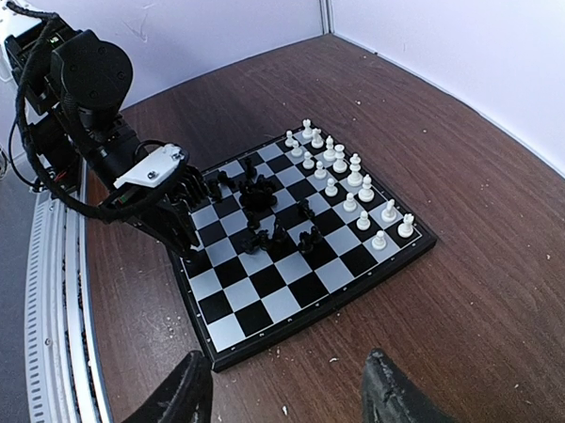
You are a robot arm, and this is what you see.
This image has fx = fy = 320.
- lateral offset of the pawn at pixel (348,206) from the gripper fingers?
- Right 8.1 centimetres
- How far do I shift left or right to line up with the small checkered board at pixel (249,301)?
- Left 3.4 centimetres
- Would the pawn at pixel (348,206) remain out ahead of the end effector after it moves 40 centimetres forward? Yes or no?
- No
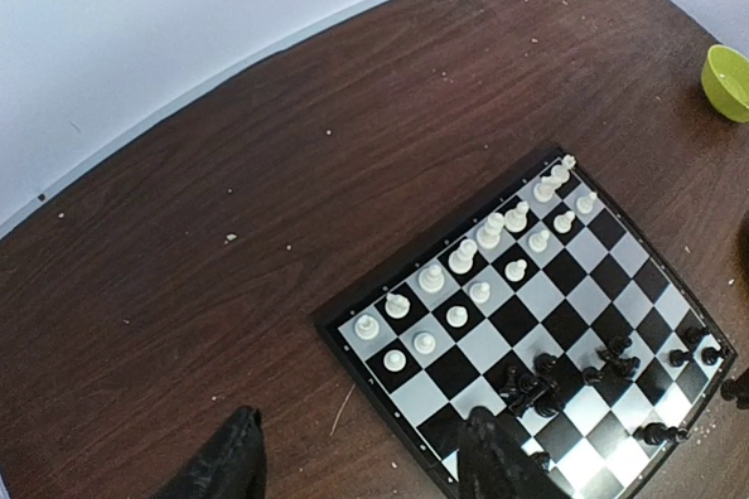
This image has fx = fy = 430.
- lateral offset of the pawn at pixel (563,222) from the gripper fingers?
- Right 17.3 centimetres
- How far do I shift left or right to line up with the small checkered board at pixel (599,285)?
- Right 20.2 centimetres
- Would the small checkered board remain out ahead of the end effector after it moves 38 centimetres forward? Yes or no?
- No
